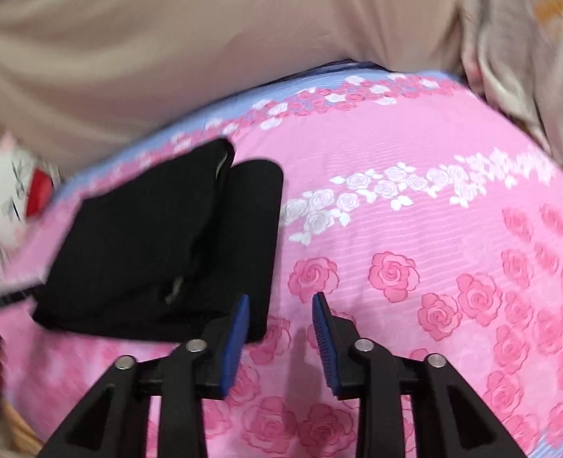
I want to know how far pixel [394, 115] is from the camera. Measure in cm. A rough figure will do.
30 centimetres
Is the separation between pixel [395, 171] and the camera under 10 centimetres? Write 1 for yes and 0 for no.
0
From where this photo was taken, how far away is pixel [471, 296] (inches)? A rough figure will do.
5 inches
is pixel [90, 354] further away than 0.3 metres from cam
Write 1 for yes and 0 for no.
0
